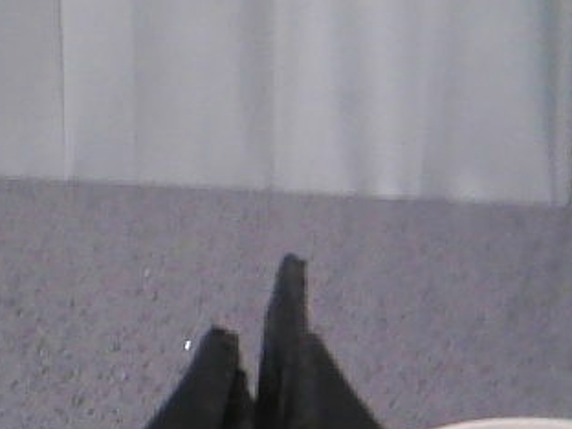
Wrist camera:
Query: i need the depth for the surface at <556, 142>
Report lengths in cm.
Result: 76.3
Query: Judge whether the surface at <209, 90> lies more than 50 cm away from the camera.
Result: yes
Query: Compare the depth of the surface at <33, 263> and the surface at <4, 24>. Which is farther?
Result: surface at <4, 24>
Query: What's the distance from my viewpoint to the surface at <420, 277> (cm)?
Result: 62.9
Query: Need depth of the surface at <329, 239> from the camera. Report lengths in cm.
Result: 68.7
